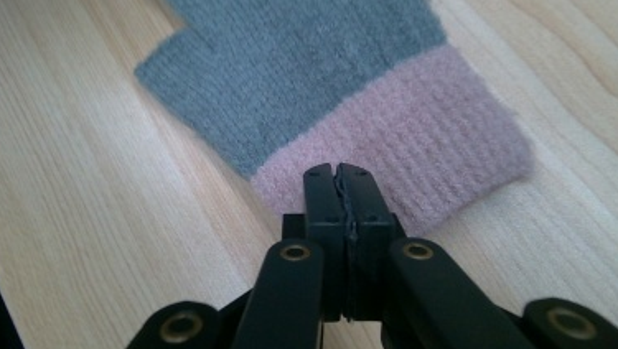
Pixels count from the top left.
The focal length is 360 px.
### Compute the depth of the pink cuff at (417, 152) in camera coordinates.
About 4.5 inches.

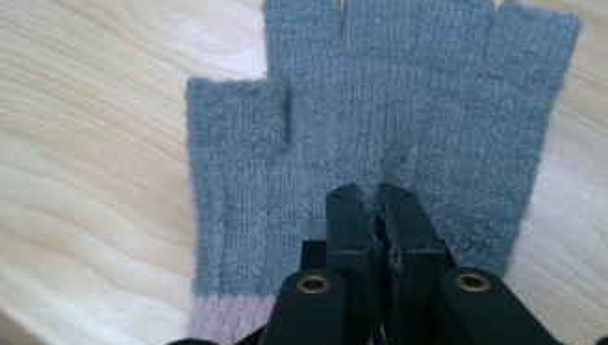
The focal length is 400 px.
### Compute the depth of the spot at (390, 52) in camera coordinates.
About 4.2 inches.

